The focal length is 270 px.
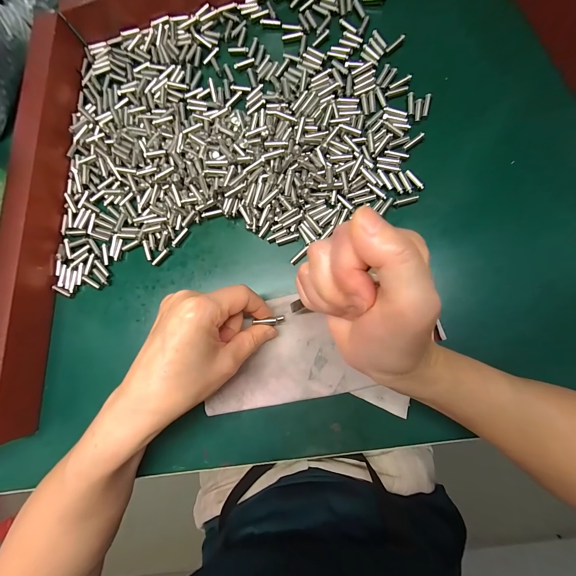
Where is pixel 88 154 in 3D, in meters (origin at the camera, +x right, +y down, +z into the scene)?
(-0.201, -0.135, 0.274)

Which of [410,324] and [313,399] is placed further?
[313,399]

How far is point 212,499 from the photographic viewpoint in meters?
0.394

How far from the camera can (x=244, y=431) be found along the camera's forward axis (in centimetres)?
22.7

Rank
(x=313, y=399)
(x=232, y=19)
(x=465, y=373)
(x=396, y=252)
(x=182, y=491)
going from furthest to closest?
(x=182, y=491)
(x=232, y=19)
(x=313, y=399)
(x=465, y=373)
(x=396, y=252)

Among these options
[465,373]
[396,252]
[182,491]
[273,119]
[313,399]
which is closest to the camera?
[396,252]

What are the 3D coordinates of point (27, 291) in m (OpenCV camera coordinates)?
(-0.232, 0.003, 0.242)

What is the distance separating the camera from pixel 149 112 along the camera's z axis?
10.83 inches

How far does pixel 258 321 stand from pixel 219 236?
0.094 m

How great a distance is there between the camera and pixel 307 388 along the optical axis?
0.729 feet

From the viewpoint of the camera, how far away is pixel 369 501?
31.0cm

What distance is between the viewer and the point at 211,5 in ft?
0.904

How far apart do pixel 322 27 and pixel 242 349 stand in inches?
12.16

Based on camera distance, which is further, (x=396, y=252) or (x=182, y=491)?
(x=182, y=491)

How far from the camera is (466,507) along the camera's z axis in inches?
15.76

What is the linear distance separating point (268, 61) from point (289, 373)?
0.295 m

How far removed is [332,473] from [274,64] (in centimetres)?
48.1

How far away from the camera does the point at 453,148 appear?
1.275 ft

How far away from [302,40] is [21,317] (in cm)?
36.2

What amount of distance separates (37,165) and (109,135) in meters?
0.069

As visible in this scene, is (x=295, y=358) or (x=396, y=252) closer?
(x=396, y=252)

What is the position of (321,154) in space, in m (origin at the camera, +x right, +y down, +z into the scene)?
(0.029, -0.117, 0.238)

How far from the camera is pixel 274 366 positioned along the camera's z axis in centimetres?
22.8
